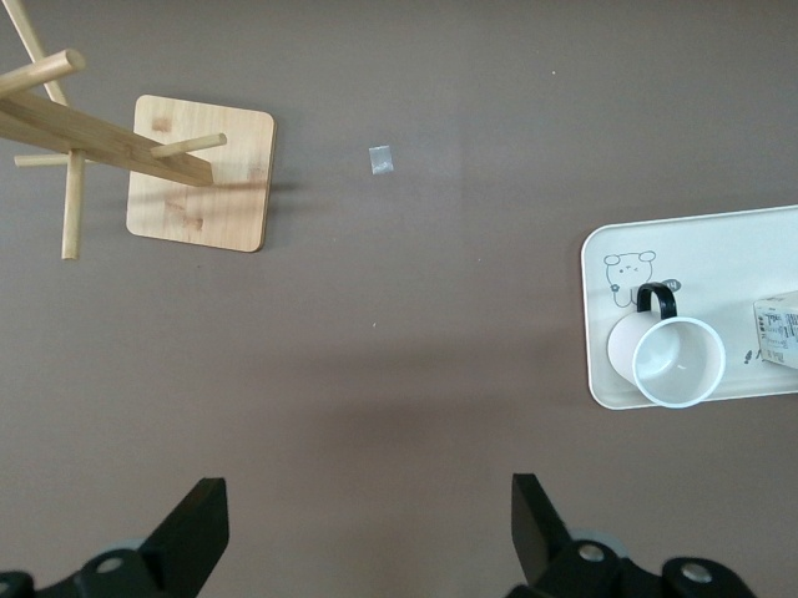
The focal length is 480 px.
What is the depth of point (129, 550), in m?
0.110
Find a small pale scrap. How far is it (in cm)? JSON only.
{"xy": [380, 155], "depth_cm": 55.1}
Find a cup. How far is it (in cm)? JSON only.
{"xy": [668, 354], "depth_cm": 57.1}
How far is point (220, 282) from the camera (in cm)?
57.4
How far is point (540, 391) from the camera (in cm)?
57.9
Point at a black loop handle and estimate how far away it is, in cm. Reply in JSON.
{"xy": [661, 289], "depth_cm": 49.8}
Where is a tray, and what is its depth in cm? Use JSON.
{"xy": [721, 262], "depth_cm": 55.5}
